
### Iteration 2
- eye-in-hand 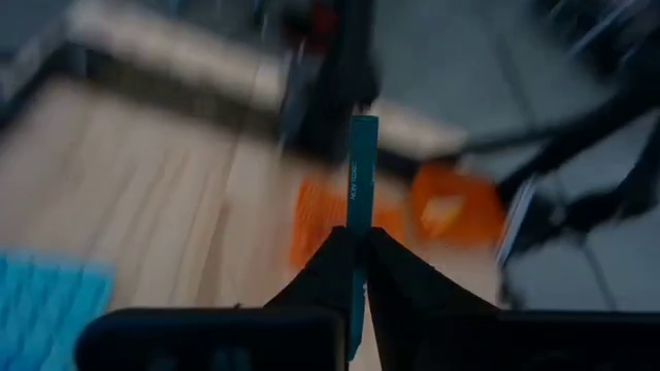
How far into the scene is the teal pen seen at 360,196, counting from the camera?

10.3 centimetres, roughly.


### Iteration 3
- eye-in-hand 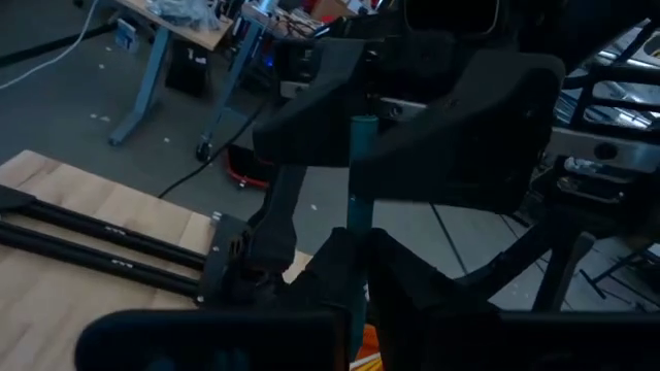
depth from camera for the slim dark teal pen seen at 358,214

The slim dark teal pen seen at 358,214 sits about 10.0 centimetres away.

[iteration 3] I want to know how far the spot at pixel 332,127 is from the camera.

About 14.5 centimetres.

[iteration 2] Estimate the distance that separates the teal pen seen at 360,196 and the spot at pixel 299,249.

approx 35.7 centimetres


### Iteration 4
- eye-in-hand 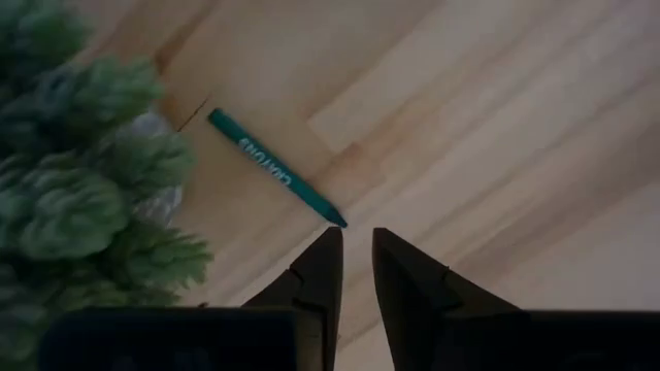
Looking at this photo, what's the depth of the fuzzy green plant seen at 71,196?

It's roughly 7.0 centimetres from the lens.

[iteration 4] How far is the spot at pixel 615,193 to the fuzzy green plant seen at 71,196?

Just about 23.8 centimetres.

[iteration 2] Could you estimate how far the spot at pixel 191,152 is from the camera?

Maybe 46.2 centimetres.

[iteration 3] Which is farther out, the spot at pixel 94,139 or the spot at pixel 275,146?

Probably the spot at pixel 94,139.

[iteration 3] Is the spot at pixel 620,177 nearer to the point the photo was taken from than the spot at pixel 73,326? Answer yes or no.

yes

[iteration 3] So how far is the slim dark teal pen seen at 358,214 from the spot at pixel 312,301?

About 4.2 centimetres, straight-line.

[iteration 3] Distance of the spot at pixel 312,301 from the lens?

The spot at pixel 312,301 sits about 6.2 centimetres away.

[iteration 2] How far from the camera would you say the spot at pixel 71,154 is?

Estimated at 39.4 centimetres.

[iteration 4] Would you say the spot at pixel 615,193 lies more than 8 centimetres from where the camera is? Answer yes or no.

yes

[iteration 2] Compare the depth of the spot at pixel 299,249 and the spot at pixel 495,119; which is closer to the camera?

The spot at pixel 299,249 sits closer.

